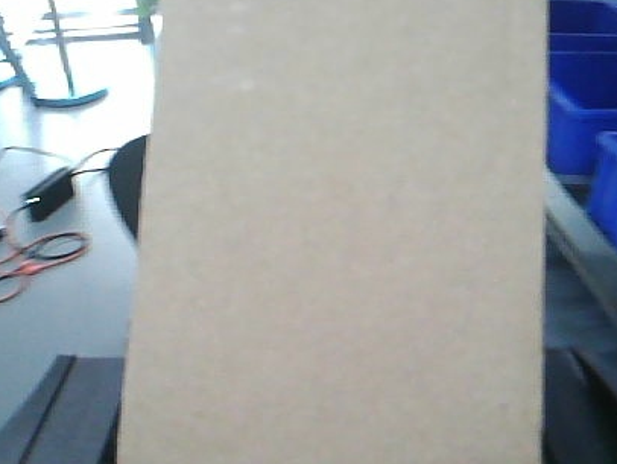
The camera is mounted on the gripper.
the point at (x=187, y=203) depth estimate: 0.3 feet
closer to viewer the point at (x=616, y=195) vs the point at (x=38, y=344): The point at (x=616, y=195)
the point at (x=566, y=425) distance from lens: 0.3 feet
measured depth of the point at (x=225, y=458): 0.3 feet
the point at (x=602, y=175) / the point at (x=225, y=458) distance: 4.4 feet
